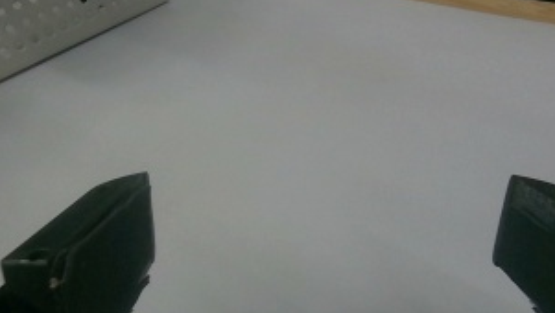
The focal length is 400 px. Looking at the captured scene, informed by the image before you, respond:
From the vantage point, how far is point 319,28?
388 millimetres

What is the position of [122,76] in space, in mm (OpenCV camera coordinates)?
(-137, -71, 359)

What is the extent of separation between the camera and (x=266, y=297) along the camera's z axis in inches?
7.31

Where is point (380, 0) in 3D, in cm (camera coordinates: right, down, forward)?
(10.8, -16.2, 42.2)

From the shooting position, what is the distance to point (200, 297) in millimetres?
190

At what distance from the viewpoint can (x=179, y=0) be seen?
1.585 feet

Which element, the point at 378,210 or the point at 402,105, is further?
the point at 402,105

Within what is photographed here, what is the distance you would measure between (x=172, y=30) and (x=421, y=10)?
252 mm

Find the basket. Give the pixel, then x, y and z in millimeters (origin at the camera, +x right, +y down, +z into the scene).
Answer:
(23, 21), at (-229, -122, 367)

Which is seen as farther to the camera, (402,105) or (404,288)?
(402,105)

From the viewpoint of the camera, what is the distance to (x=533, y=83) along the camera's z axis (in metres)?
0.286

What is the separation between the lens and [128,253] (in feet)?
0.248

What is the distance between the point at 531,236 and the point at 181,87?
297 mm

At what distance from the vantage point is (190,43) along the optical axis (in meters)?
0.396

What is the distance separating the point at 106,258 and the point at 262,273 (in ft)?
0.443

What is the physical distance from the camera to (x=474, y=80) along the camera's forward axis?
297 mm

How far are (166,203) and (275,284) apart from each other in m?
0.087

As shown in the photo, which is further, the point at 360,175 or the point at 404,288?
the point at 360,175
